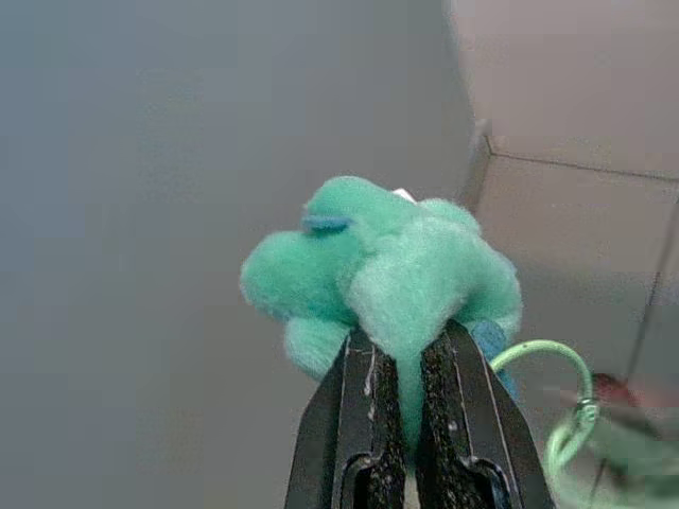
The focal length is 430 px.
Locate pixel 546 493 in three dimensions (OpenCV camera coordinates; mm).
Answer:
(30, 36, 63)

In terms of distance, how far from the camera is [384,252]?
9.2 centimetres

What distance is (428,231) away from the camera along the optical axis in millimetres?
96

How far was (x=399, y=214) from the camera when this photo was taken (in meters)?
0.104

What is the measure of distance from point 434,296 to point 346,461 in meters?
0.035

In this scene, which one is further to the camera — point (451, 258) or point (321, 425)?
point (451, 258)

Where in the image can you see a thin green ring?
(586, 373)

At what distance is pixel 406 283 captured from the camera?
85 mm

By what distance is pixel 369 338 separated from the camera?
84 mm

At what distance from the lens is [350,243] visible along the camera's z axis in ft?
0.330

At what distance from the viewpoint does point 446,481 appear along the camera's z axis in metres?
0.065

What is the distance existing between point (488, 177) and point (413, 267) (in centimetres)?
80.9

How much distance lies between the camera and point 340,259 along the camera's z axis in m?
0.100

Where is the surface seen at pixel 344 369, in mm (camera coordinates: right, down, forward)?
(0, 21, 78)

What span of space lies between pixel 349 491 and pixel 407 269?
4.2 centimetres

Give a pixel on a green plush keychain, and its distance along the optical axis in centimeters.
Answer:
(383, 266), 8.9 centimeters

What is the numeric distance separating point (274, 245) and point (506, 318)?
6.2cm

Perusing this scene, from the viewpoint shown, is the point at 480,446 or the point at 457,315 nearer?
the point at 480,446

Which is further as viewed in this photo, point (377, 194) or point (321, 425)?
point (377, 194)
